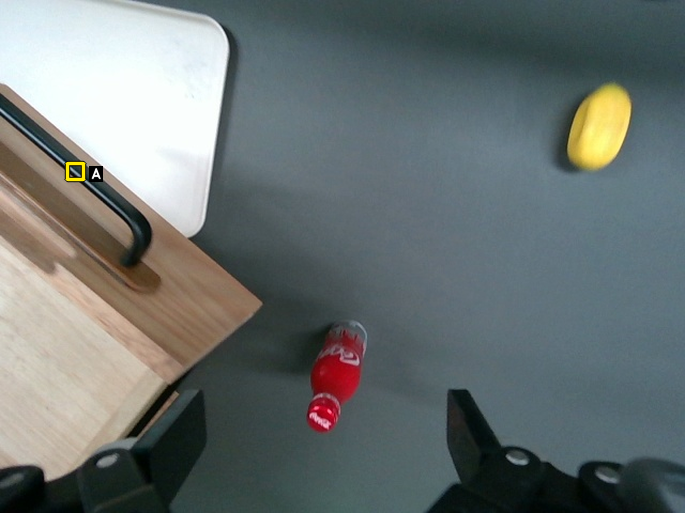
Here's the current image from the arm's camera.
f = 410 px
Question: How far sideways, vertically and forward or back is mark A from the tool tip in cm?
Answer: left by 15.3 cm, up by 9.2 cm and forward by 10.1 cm

